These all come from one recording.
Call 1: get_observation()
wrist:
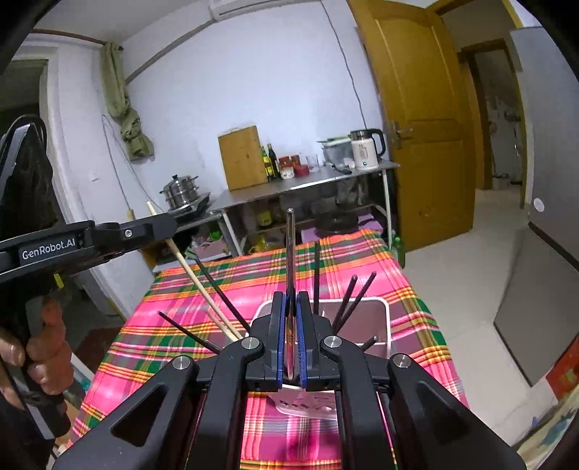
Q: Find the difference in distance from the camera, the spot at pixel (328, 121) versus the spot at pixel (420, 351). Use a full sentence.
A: Relative to the spot at pixel (420, 351), the spot at pixel (328, 121) is further back by 1.192 m.
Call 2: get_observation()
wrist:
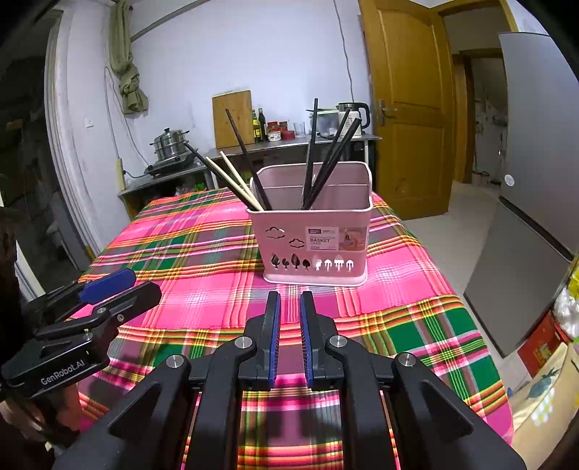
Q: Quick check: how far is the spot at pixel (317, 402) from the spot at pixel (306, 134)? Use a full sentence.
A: A string stretched from the spot at pixel (317, 402) to the spot at pixel (306, 134) would measure 1.690 m.
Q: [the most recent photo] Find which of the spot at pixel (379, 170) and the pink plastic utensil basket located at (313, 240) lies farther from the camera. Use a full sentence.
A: Of the spot at pixel (379, 170) and the pink plastic utensil basket located at (313, 240), the more distant from the viewpoint is the spot at pixel (379, 170).
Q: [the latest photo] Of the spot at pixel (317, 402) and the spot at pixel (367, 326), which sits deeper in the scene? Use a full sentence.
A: Comparing how far the spot at pixel (317, 402) and the spot at pixel (367, 326) are from the camera, the farther is the spot at pixel (367, 326).
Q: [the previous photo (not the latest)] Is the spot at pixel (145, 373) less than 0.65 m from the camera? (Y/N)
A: Y
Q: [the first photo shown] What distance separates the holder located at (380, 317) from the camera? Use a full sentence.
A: Looking through the camera, the holder located at (380, 317) is about 0.218 m away.
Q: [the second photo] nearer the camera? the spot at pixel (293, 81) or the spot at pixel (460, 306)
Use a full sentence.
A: Comparing the spot at pixel (293, 81) and the spot at pixel (460, 306), the smaller distance from the camera belongs to the spot at pixel (460, 306).
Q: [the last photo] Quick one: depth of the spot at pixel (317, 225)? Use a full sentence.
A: The distance from the camera to the spot at pixel (317, 225) is 0.248 m.
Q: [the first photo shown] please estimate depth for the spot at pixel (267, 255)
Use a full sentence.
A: The range from the camera to the spot at pixel (267, 255) is 0.653 m.
